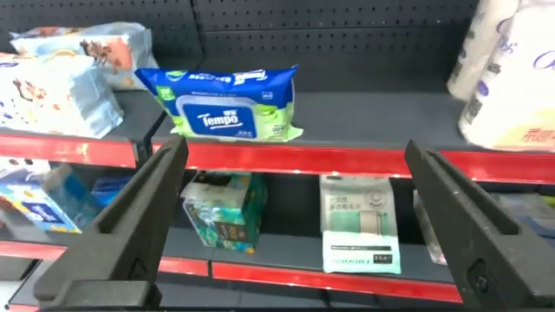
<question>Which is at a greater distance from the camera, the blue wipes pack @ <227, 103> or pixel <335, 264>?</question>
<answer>pixel <335, 264></answer>
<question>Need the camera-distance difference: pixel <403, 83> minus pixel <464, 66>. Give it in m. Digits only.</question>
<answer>0.075</answer>
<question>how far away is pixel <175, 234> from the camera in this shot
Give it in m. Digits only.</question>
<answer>0.725</answer>
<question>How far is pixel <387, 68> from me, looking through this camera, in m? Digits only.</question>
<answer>0.526</answer>
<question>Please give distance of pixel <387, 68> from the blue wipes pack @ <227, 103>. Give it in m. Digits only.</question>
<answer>0.336</answer>
